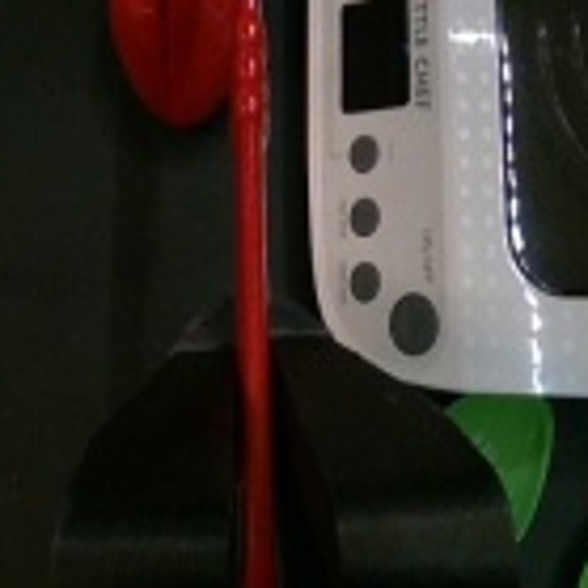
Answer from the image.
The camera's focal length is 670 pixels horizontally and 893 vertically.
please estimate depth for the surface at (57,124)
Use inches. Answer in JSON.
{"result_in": 9.2}
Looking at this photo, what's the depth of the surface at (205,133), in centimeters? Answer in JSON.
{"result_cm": 23.2}
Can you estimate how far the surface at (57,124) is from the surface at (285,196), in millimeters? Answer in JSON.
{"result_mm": 86}
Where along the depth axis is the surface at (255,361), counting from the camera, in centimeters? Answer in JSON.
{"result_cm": 10.3}
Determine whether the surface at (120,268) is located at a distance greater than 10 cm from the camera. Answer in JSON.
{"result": true}
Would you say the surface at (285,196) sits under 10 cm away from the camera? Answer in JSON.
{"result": false}
